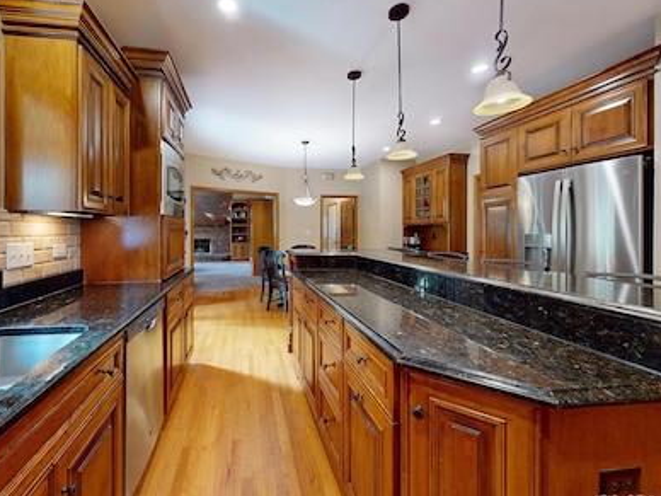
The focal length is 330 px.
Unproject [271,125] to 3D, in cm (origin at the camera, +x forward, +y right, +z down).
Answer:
(430, -88, -168)

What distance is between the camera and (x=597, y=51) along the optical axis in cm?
294

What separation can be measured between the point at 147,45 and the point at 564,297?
301 cm

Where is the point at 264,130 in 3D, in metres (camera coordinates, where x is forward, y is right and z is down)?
(4.50, -1.02, -1.69)

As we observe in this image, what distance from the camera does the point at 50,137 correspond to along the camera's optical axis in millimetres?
1331

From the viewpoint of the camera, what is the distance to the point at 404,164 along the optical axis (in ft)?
22.3

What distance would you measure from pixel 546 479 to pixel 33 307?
6.53ft

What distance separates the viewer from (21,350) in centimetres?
109

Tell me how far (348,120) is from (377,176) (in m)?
2.51

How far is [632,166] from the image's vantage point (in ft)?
8.65

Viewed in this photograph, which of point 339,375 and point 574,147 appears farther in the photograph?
point 574,147

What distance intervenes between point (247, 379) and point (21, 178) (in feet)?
6.93

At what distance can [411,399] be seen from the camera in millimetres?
1059

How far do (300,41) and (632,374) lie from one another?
8.39 ft

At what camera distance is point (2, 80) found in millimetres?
1260

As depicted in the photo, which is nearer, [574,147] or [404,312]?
[404,312]

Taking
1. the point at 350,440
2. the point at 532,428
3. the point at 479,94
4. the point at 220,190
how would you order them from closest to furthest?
the point at 532,428, the point at 350,440, the point at 479,94, the point at 220,190

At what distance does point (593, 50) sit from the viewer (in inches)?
115

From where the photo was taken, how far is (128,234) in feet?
6.85

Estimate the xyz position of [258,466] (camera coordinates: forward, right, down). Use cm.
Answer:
(177, -43, 115)

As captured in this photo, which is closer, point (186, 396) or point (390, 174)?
point (186, 396)

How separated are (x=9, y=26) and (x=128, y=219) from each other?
3.91 feet

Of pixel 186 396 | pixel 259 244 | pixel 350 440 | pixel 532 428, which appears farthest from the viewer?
pixel 259 244
